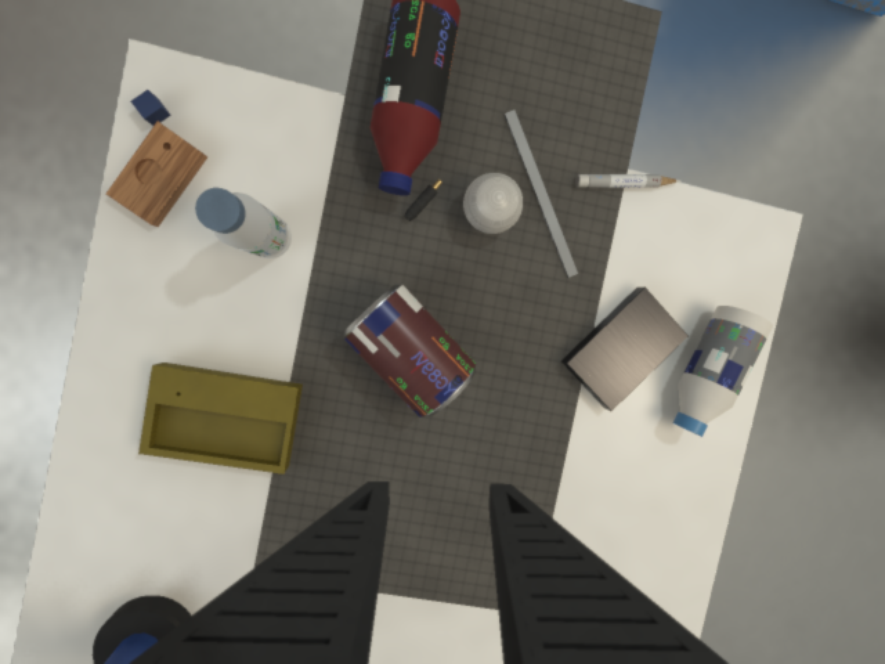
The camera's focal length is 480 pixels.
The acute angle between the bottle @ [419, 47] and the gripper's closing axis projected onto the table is 81°.
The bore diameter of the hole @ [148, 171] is 24 mm.
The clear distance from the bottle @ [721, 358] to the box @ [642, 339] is 14 mm.
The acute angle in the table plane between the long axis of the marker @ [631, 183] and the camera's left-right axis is 1°.
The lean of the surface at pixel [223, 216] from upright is 90°.
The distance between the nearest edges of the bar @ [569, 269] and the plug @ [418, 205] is 85 mm.
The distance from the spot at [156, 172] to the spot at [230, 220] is 180 mm.
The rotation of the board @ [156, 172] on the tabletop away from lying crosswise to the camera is 55°.
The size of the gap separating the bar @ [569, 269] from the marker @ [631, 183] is 31 mm.
